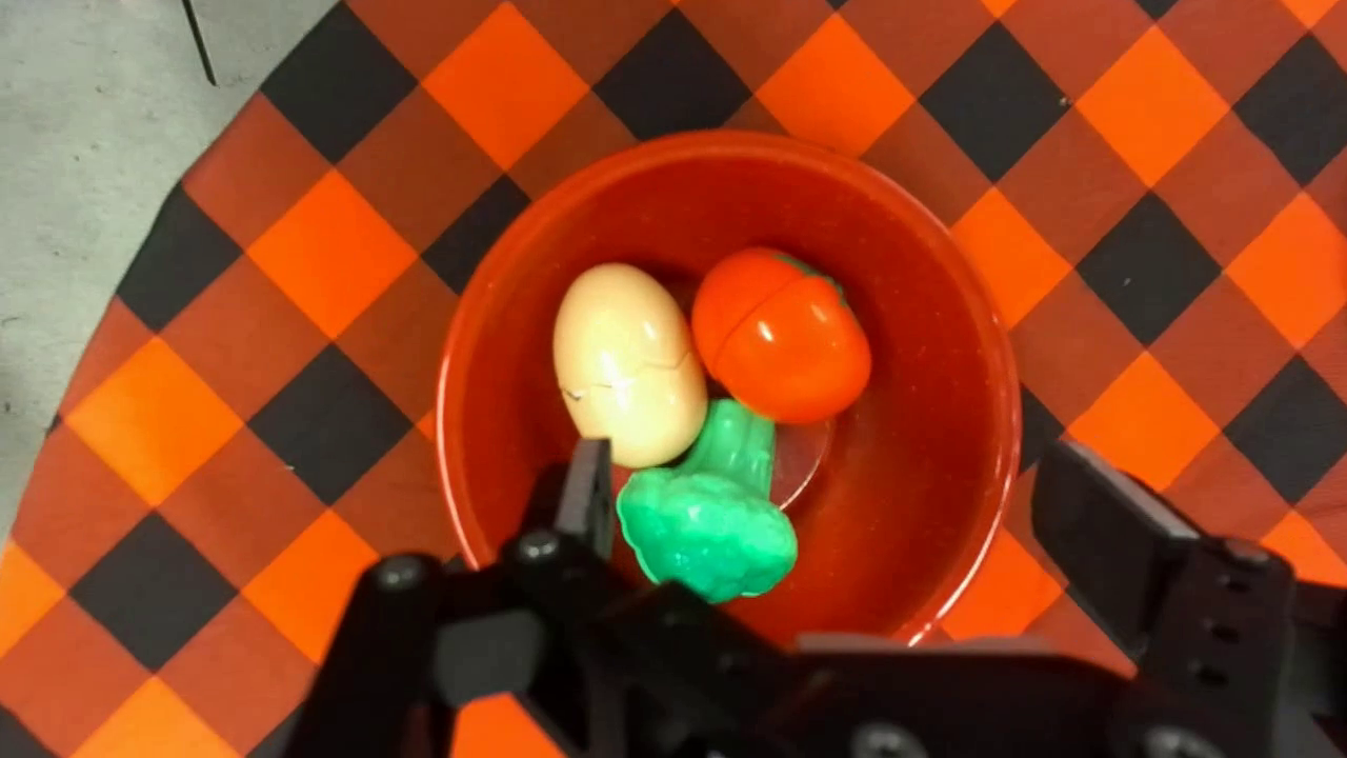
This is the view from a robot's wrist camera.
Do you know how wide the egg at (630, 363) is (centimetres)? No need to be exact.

4

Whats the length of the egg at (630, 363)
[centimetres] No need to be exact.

6

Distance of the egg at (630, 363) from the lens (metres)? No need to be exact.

0.23

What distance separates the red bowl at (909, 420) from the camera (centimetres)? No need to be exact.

25

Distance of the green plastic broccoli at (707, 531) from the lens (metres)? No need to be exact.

0.21

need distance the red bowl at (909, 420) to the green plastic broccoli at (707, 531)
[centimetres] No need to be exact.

8

